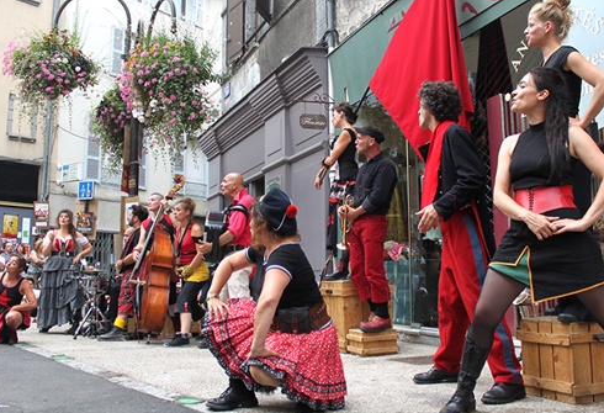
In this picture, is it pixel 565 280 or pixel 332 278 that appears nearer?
pixel 565 280

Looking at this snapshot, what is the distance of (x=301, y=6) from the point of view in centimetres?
1095

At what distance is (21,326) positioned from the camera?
8032mm

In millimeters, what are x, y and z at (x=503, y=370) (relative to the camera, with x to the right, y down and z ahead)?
(1136, 923, 3740)

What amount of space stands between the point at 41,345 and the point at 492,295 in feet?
19.4

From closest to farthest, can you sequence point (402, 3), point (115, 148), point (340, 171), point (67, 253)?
point (340, 171) < point (402, 3) < point (67, 253) < point (115, 148)

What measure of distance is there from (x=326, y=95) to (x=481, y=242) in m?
5.95

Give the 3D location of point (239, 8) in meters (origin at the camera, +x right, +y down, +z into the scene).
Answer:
(-1.34, -4.29, 14.18)

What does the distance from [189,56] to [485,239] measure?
24.9ft

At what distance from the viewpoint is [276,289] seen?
346cm

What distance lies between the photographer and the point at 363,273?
19.1 feet

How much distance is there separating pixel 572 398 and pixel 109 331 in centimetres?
659

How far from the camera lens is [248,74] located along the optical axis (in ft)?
45.4

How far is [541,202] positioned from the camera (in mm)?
3328

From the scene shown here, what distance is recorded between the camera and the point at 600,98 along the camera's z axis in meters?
3.72

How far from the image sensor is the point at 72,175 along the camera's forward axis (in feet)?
68.9

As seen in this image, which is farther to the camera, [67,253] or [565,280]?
[67,253]

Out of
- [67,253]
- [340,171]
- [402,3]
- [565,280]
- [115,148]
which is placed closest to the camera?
[565,280]

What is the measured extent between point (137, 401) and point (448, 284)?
2.03m

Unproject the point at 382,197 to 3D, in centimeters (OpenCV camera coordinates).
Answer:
(68, -7, 557)

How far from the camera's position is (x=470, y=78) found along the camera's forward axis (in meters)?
6.99

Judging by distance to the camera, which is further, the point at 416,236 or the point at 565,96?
the point at 416,236

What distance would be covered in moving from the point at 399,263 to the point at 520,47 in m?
2.75
